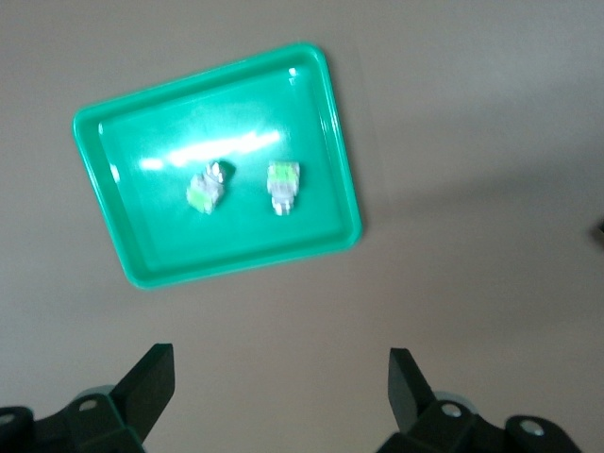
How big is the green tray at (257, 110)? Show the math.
Physical size ≈ 33.5 cm
Edges: (97, 196), (343, 141)
Size in the image = √((343 − 97)² + (196 − 141)²) = 252 px
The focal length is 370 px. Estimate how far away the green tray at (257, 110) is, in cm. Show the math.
Distance = focal length × physical size ÷ size in the image = 370 × 33.5 ÷ 252 = 49.2 cm
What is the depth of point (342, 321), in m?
0.525
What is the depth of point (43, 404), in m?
0.617
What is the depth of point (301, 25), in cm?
43.2
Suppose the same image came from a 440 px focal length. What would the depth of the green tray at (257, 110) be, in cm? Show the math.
Distance = focal length × physical size ÷ size in the image = 440 × 33.5 ÷ 252 = 58.5 cm
